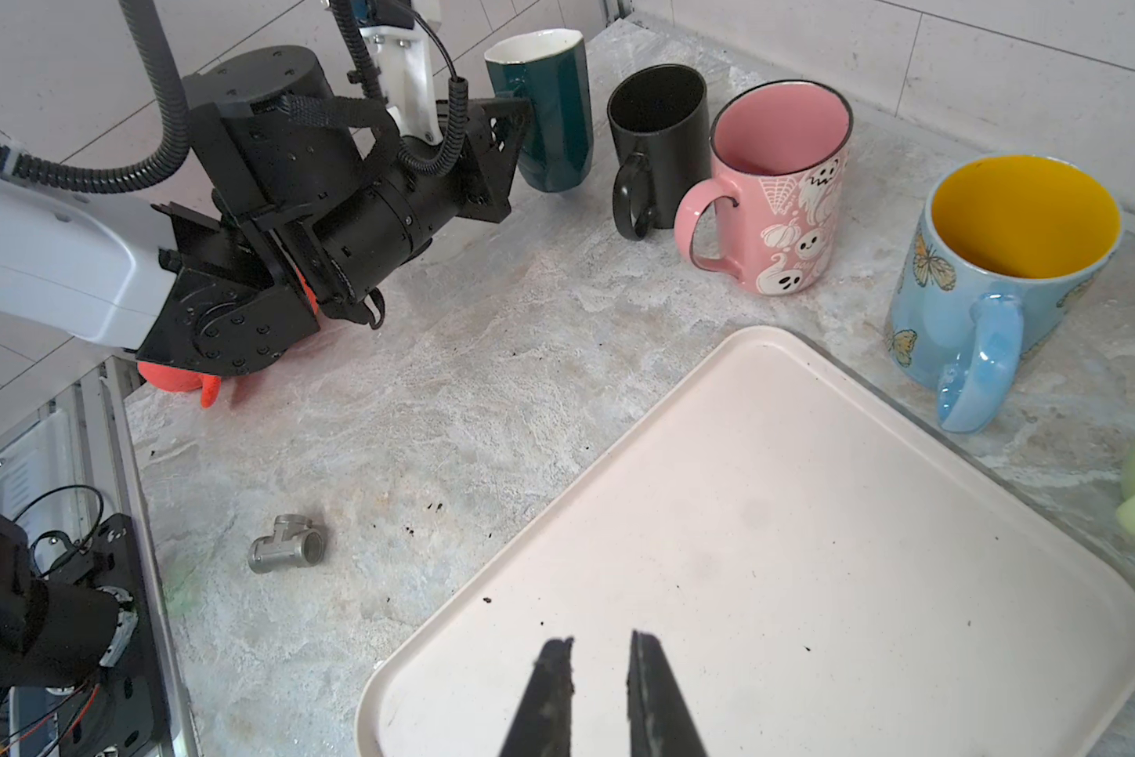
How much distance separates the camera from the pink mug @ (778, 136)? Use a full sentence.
The camera's distance to the pink mug @ (778, 136) comes out to 37.5 centimeters.
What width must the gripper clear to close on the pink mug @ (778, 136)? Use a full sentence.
The true width of the pink mug @ (778, 136) is 8.4 centimeters.
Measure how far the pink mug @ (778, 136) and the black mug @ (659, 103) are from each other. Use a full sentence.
The vector from the pink mug @ (778, 136) to the black mug @ (659, 103) has a length of 12.5 centimeters.
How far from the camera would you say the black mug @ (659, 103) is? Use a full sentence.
Looking through the camera, the black mug @ (659, 103) is about 45.5 centimeters away.
